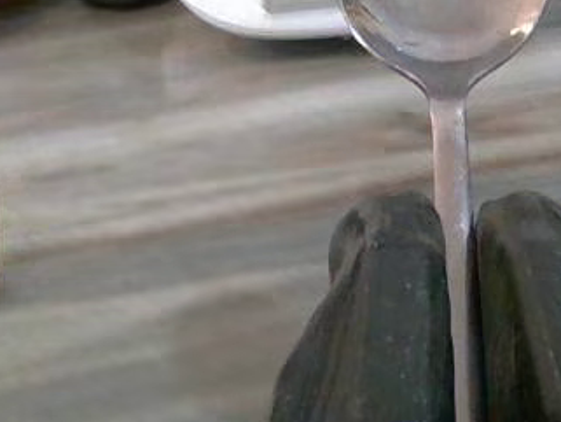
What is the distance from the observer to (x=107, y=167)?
1.163 feet

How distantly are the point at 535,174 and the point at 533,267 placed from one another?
22.0 cm

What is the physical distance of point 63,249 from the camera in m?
0.294

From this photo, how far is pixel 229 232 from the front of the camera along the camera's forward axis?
283 mm

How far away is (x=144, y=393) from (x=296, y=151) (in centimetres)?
15.2

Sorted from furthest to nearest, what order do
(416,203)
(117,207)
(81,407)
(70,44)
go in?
1. (70,44)
2. (117,207)
3. (81,407)
4. (416,203)

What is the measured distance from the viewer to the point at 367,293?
2.82 inches

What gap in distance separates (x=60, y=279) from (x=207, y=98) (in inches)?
6.68

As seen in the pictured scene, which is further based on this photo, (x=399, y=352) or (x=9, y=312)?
(x=9, y=312)

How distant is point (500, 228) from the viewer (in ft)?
0.271

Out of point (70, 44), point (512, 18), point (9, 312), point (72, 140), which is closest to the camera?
point (512, 18)

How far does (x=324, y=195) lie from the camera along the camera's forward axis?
0.964 ft

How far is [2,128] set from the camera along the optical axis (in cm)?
42.6

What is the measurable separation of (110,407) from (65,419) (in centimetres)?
1.2

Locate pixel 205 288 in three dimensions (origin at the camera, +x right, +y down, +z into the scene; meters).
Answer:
(-0.025, 0.026, 0.253)

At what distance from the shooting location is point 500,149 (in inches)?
11.86

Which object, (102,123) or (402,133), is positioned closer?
(402,133)

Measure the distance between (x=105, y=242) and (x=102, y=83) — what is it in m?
0.208

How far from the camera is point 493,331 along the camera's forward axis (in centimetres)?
7.4

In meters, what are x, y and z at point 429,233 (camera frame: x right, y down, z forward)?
(0.018, 0.003, 0.083)

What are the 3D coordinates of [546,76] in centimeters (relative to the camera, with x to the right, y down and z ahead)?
(14.2, -7.2, 36.0)

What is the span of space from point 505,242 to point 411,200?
0.017m

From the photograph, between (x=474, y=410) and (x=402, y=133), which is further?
(x=402, y=133)
